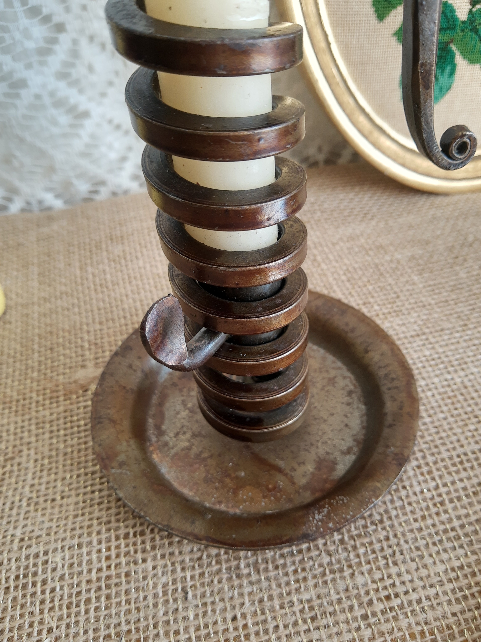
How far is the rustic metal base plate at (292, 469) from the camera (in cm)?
16.1
